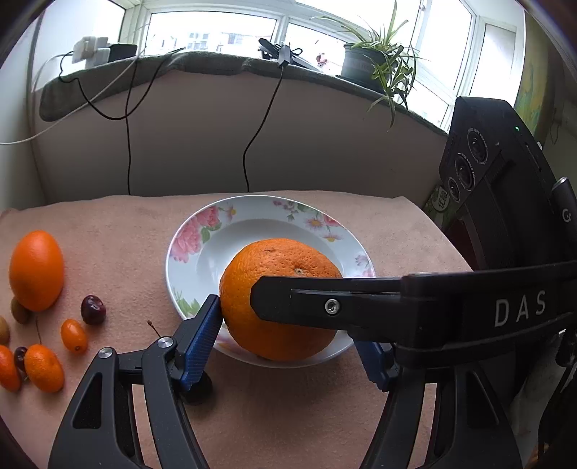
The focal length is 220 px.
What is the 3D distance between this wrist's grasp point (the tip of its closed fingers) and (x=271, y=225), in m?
0.117

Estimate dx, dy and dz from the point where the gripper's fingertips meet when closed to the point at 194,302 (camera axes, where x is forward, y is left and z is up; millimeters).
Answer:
(12, 63, -9)

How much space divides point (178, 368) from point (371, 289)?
0.238 feet

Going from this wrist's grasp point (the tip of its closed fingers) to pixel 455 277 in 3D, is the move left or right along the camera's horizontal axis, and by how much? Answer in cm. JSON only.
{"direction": "right", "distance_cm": 3.9}

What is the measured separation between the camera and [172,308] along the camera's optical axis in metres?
0.157

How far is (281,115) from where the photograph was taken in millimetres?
370

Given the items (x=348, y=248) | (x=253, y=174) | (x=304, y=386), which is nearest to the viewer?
(x=304, y=386)

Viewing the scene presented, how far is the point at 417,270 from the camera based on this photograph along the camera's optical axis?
25.8 cm

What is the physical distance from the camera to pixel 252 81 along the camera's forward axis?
1.013ft

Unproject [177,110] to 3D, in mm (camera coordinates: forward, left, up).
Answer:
(296, 181, 219)

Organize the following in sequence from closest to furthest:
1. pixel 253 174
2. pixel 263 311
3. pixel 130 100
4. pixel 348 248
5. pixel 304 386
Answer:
pixel 263 311 < pixel 304 386 < pixel 348 248 < pixel 130 100 < pixel 253 174

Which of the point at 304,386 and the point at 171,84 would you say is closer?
the point at 304,386

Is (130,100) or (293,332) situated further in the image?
(130,100)

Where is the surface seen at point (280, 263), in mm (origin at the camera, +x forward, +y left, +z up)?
(111, 2, -12)

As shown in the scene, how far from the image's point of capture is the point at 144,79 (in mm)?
235

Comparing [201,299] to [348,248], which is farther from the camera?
[348,248]

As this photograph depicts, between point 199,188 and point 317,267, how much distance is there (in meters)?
0.368

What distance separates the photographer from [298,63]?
1.642 feet

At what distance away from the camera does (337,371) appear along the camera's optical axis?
14.5 centimetres

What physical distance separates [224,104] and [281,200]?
228mm

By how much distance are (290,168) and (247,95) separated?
18.2 centimetres

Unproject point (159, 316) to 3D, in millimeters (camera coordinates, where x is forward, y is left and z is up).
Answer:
(148, 99, -61)

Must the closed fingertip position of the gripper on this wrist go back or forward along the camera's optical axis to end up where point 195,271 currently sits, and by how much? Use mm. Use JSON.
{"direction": "forward", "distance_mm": 38}

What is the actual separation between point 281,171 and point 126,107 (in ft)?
1.113

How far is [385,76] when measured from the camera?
304 mm

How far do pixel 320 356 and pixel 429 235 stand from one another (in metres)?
0.327

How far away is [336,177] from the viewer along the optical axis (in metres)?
0.515
